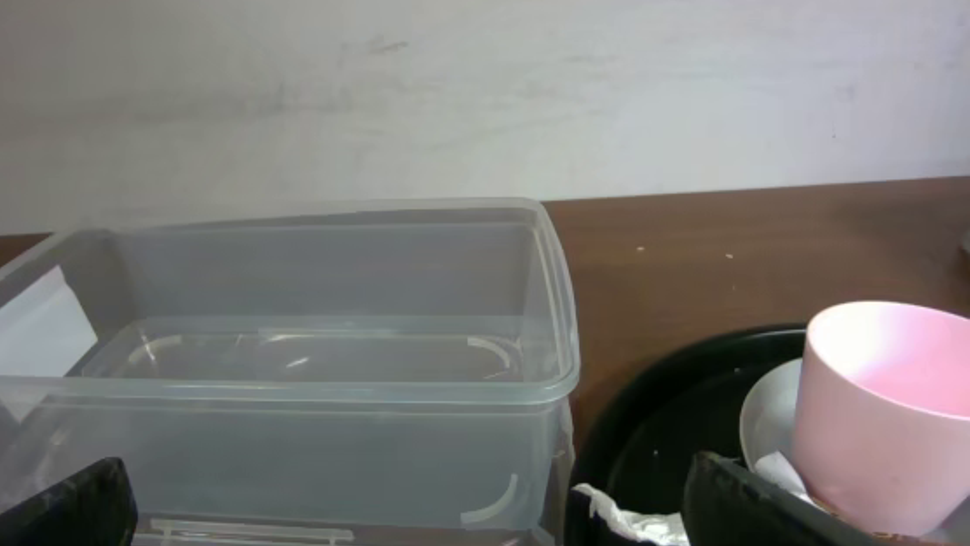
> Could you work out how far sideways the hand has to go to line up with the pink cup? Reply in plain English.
I'd say 181mm right.
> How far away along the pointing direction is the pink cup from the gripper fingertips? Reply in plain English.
101mm in the pointing direction.
